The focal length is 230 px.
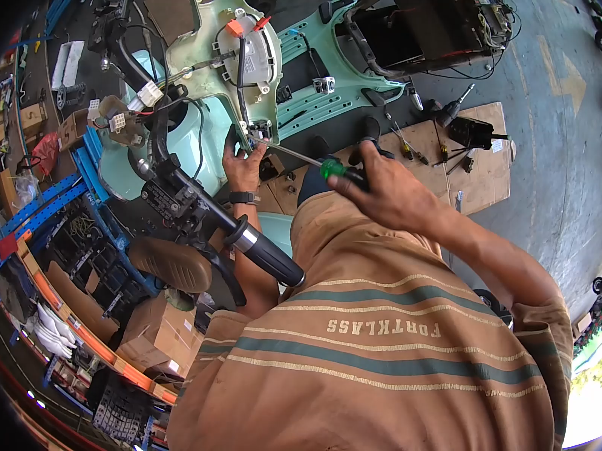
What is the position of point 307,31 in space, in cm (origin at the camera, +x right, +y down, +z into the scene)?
(0.7, -70.7, 62.8)

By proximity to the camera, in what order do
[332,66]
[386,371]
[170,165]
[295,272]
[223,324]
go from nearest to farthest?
[386,371] → [170,165] → [295,272] → [223,324] → [332,66]

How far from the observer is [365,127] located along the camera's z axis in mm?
1125

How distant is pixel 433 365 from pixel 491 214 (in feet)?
6.496

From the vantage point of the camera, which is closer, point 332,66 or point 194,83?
point 194,83

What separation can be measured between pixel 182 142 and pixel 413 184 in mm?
366

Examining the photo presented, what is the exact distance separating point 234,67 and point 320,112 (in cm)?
53.4

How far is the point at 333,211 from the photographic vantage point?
0.450m

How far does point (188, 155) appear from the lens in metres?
0.365

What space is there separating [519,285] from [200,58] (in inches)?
23.47

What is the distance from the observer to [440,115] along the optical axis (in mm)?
911

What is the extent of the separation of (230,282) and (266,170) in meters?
1.060

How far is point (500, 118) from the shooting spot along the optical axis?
1.009 meters

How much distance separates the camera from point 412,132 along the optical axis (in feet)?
3.727

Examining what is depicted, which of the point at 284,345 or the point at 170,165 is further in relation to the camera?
the point at 170,165

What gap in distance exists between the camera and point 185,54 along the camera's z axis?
0.278 m

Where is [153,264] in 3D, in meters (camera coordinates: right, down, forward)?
(-0.890, 0.231, 1.181)

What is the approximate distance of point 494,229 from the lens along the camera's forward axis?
1543 millimetres

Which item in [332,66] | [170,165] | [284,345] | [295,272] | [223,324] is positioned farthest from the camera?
[332,66]

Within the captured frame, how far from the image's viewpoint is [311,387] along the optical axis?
6.05 inches

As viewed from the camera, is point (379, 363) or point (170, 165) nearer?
point (379, 363)

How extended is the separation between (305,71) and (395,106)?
25.27 inches

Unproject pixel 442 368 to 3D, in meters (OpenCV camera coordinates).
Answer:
(0.118, 0.124, 0.143)
